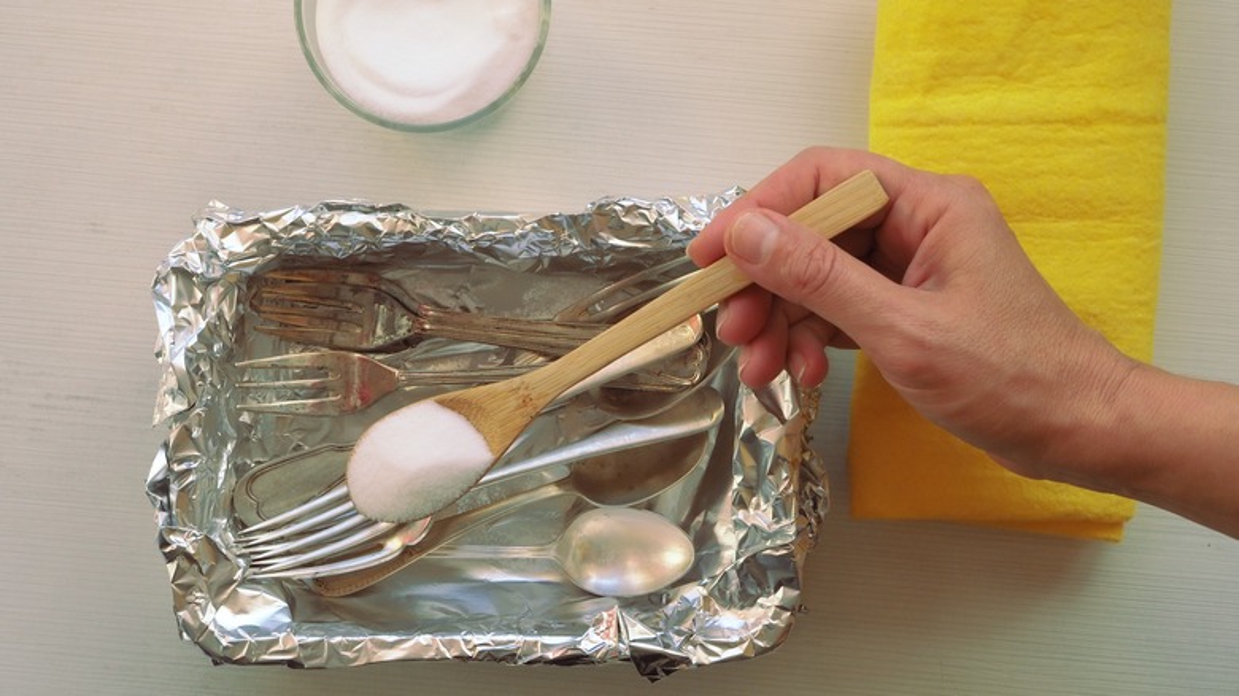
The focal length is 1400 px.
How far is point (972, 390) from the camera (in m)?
0.488
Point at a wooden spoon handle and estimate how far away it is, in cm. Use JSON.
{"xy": [709, 286], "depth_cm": 51.0}
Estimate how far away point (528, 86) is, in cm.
59.4
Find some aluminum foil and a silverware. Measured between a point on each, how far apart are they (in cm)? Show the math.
Aluminum foil: pixel (466, 596), depth ≈ 56.5 cm
Silverware: pixel (351, 528), depth ≈ 54.3 cm
Offset across the image ≈ 5.2 cm
Depth offset = 56.5 − 54.3 = 2.2 cm
Distance = √(offset across the image² + depth offset²) = √(5.2² + 2.2²) = 5.6 cm
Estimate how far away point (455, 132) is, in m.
0.593
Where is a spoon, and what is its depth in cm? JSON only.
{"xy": [501, 410], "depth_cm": 52.2}
